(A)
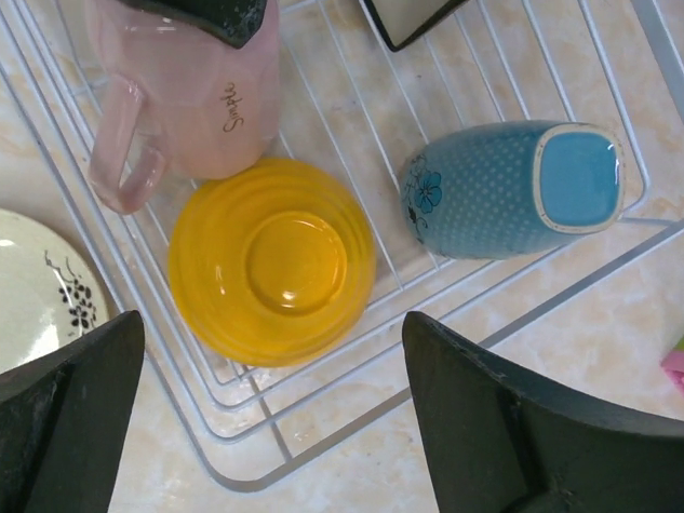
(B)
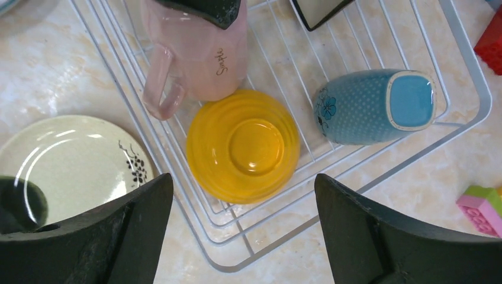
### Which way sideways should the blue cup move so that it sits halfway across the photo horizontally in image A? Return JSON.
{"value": "left"}

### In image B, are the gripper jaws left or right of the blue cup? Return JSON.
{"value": "left"}

